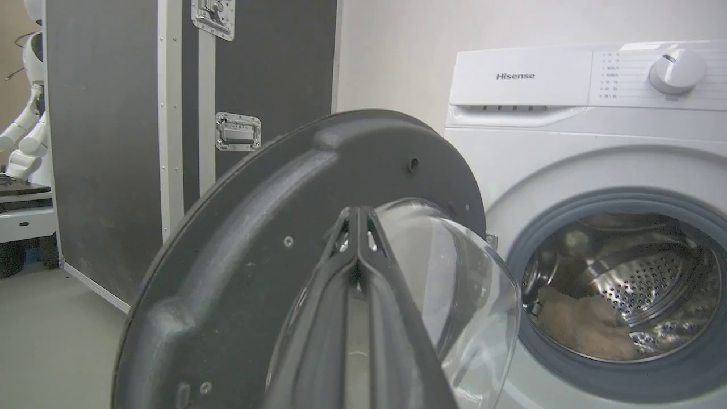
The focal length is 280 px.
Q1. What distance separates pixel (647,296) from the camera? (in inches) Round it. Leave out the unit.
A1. 24

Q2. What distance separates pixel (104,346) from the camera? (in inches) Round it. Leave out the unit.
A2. 35

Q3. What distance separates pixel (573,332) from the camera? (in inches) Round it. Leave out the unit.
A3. 24

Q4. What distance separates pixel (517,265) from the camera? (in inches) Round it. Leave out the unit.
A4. 18

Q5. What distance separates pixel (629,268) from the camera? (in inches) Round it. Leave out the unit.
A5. 26

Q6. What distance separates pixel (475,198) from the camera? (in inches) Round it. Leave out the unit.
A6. 15

